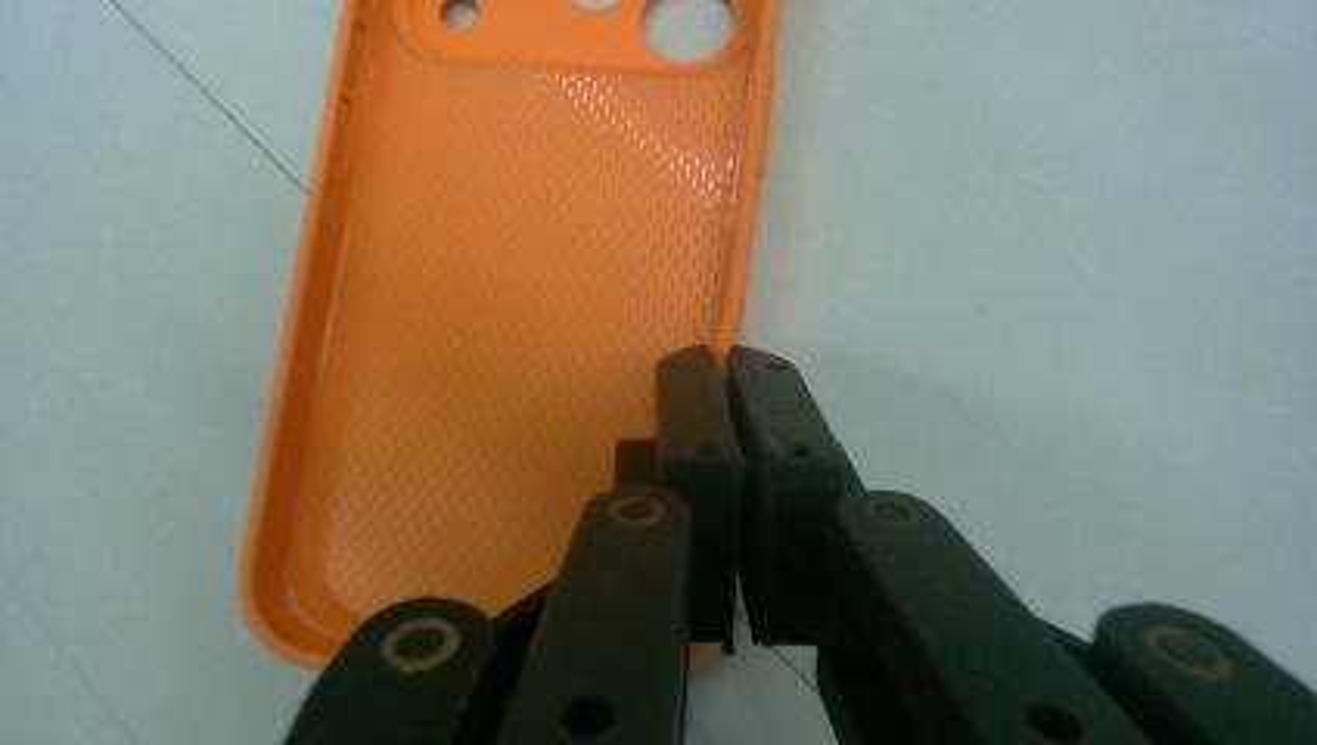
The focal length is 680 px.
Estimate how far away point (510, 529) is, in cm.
9.7
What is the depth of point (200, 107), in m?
0.135
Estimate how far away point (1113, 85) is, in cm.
11.3
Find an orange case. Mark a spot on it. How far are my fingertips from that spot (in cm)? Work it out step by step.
Where the fingertips would meet: at (710, 411), depth ≈ 11.2 cm
Orange case: at (523, 256), depth ≈ 10.3 cm
Ahead = object depth − fingertip depth = 10.3 − 11.2 = -0.9 cm
Right of the fingertips ≈ -2.9 cm
Down from the fingertips ≈ -2.4 cm
Total distance = √(ahead² + right² + down²) = √((-0.9)² + (-2.9)² + (-2.4)²) = 3.9 cm
